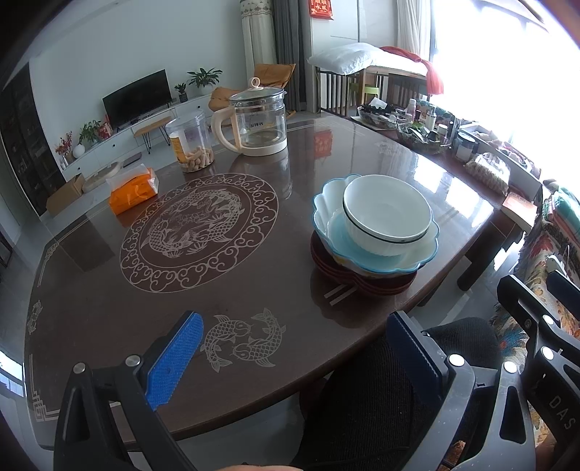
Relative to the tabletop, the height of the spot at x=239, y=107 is 15 centimeters.
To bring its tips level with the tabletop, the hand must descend 16 centimeters.
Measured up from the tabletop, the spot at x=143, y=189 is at 3 centimeters.
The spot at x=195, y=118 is 15 centimeters above the tabletop.
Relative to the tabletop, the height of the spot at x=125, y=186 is 6 centimeters.
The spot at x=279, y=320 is 0 centimeters above the tabletop.
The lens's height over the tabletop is 28 centimeters.
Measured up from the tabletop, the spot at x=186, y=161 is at 4 centimeters.
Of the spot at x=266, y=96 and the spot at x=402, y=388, the spot at x=402, y=388 is lower.
